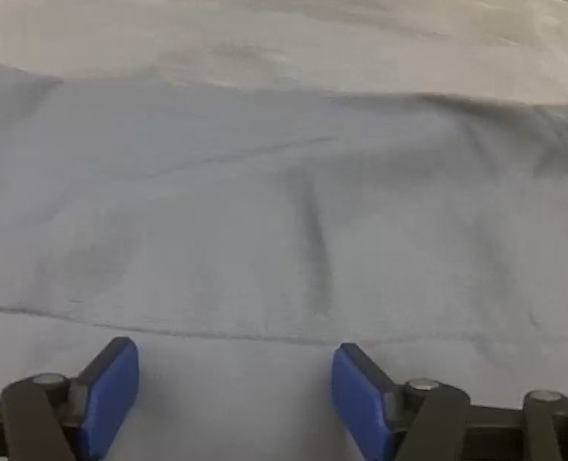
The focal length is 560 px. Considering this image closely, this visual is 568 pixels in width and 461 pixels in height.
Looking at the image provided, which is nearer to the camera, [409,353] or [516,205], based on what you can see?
[409,353]

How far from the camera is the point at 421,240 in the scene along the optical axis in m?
0.215

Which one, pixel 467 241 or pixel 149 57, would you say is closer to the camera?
pixel 467 241

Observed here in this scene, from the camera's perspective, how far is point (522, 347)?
0.182m

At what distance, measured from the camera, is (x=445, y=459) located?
0.073 meters

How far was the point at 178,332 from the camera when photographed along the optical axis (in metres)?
0.173

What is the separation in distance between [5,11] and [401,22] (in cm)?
28.6

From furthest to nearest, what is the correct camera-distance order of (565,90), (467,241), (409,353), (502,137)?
(565,90), (502,137), (467,241), (409,353)

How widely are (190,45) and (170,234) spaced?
0.521 feet

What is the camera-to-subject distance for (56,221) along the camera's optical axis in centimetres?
20.4

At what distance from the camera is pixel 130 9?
0.356 m

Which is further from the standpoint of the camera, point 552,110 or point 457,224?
point 552,110

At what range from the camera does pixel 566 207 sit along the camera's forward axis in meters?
0.239

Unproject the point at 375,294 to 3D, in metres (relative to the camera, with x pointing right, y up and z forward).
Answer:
(0.032, -0.022, 0.193)

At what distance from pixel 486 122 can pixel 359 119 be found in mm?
71

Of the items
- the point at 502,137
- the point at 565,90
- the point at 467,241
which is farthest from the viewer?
the point at 565,90

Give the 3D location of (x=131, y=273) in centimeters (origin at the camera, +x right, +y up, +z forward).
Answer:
(-5.3, -1.5, 19.0)

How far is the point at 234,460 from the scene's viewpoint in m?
0.132

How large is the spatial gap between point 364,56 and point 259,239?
0.170 metres

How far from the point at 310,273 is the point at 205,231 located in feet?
0.140

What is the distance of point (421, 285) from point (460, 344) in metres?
0.028

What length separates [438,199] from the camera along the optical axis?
0.233 metres

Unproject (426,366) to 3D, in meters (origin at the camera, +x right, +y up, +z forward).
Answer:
(0.046, -0.043, 0.170)
